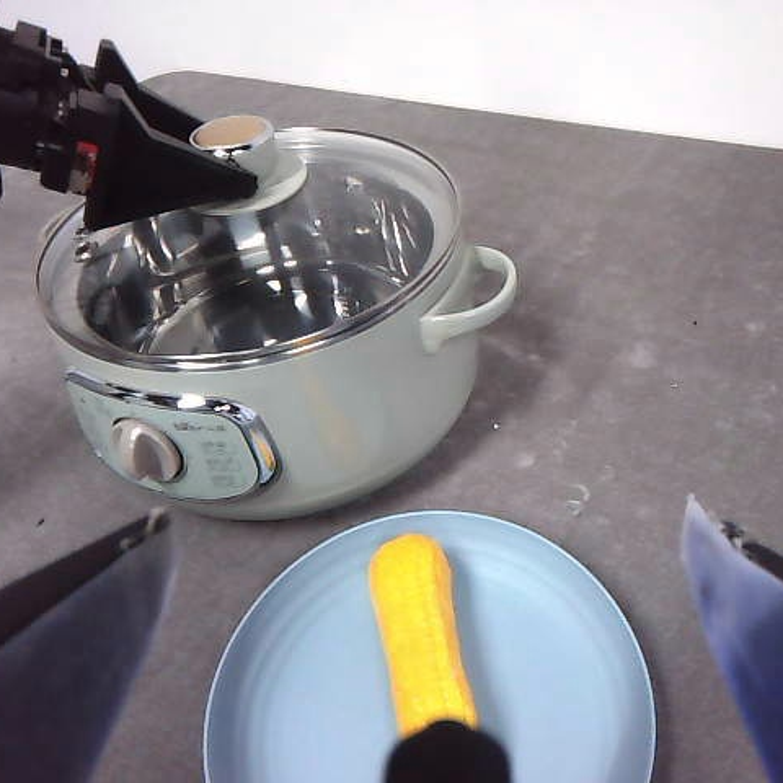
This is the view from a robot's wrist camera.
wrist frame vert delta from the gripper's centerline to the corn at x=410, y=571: 13.9 cm down
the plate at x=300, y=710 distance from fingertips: 7.6 cm
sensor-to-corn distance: 35.6 cm
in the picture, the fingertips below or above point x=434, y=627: above
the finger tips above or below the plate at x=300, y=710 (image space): above
